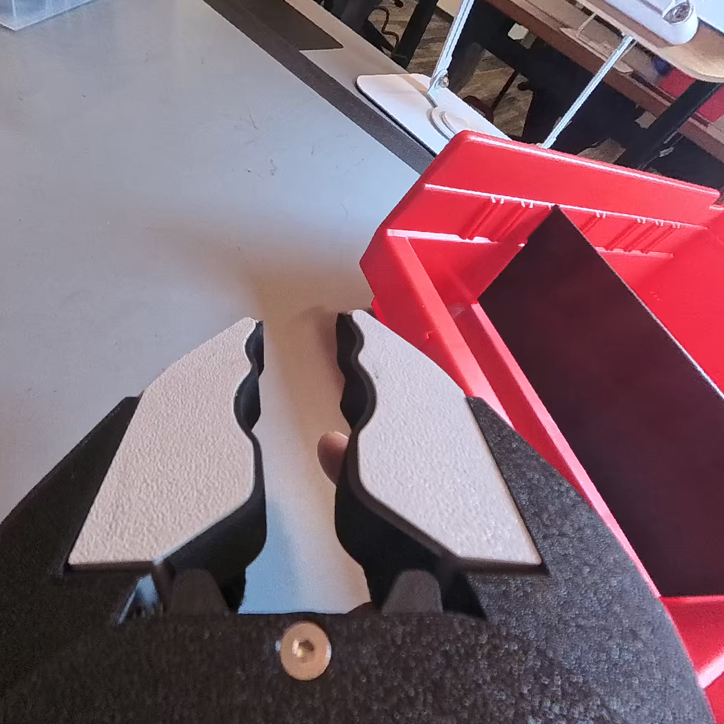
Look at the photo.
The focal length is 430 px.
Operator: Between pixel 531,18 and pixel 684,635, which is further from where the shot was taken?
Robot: pixel 531,18
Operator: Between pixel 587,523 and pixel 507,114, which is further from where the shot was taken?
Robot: pixel 507,114
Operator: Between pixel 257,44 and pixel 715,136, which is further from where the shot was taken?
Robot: pixel 715,136
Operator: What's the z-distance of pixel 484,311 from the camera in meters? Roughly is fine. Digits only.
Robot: 0.29
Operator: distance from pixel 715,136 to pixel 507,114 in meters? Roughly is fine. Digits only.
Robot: 2.12
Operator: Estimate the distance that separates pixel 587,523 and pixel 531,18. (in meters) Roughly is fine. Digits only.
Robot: 1.63
